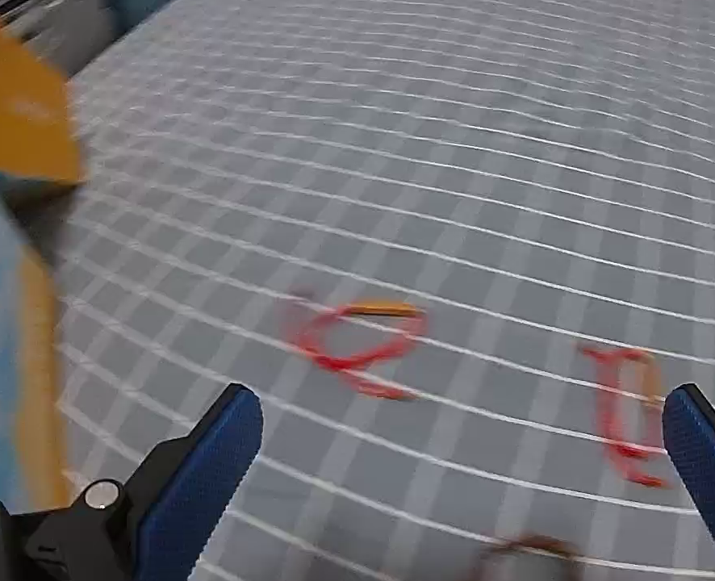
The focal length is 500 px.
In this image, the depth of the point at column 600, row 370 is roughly 28 centimeters.
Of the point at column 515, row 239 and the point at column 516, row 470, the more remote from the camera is the point at column 515, row 239.
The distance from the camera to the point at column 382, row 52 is 59 centimeters.
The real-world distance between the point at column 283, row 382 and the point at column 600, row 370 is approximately 20 centimeters.
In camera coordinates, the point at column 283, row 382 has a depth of 31 centimeters.
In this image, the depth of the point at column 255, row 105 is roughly 54 centimeters.
